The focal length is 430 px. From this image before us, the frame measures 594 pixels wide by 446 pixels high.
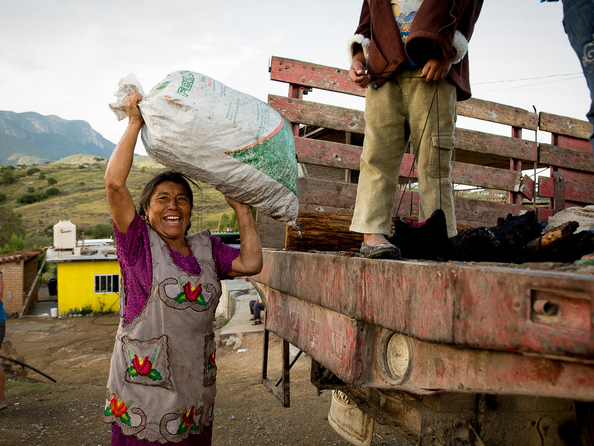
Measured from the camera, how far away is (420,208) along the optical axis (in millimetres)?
2313

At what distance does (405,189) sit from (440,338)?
2.28m

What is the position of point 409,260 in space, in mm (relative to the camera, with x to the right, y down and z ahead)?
(377, 126, 1473)

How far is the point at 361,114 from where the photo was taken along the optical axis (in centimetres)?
353

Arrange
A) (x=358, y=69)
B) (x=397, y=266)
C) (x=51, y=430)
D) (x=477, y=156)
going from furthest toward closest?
(x=477, y=156) > (x=51, y=430) > (x=358, y=69) > (x=397, y=266)

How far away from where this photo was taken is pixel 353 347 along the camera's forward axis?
1360 mm

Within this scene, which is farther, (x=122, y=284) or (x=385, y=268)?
(x=122, y=284)

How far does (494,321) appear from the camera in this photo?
83 cm

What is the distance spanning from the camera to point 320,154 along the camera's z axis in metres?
3.24

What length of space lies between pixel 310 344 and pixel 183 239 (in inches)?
29.2

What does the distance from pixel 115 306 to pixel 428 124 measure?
66.7ft

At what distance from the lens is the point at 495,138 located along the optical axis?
13.8 feet

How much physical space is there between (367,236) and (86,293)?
65.8ft

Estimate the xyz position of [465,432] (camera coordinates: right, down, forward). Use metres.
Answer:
(0.49, 0.61, 1.29)

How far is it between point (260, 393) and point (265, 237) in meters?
3.07

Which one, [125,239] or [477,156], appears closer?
[125,239]

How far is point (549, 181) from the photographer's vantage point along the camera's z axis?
14.2 ft

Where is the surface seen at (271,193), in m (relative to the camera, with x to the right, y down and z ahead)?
(-0.12, -0.13, 1.93)

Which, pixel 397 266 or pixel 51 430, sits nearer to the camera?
pixel 397 266

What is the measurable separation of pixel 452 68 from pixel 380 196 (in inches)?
27.3

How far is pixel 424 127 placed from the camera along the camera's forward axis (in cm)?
209

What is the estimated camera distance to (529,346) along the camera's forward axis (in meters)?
0.78

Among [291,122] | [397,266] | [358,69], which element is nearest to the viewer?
[397,266]
